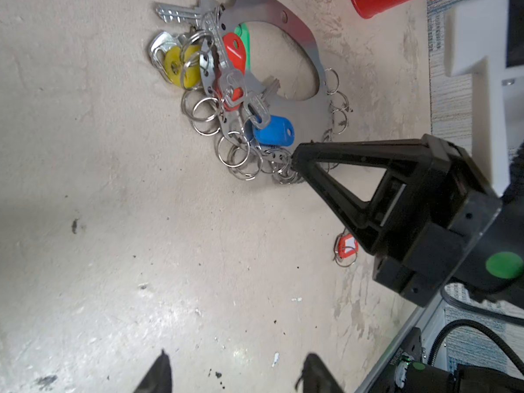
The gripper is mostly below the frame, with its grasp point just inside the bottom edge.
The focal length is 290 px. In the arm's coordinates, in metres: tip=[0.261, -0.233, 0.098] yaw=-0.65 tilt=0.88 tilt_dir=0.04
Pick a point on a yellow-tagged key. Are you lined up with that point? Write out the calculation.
Yellow-tagged key: at (173, 65)
Where the gripper would land if lowered straight down: (124, 308)
Offset right in the picture ≈ 0.025 m
Offset up in the picture ≈ 0.128 m
Picture right, in the arm's axes = (cos(yaw), sin(yaw)) = (cos(-0.65), sin(-0.65)) = (0.796, -0.605)
Picture up, in the arm's axes = (-sin(yaw), cos(yaw)) = (0.605, 0.796)
Move = offset right × picture right + offset up × picture up = 0.025 × (0.796, -0.605) + 0.128 × (0.605, 0.796) = (0.097, 0.087) m
Target = tip + move = (0.261, -0.233) + (0.097, 0.087) = (0.358, -0.146) m
Distance to move = √(0.097² + 0.087²) = 0.130 m
Lined up (within 0.02 m)? 0.130 ≥ 0.02, so no
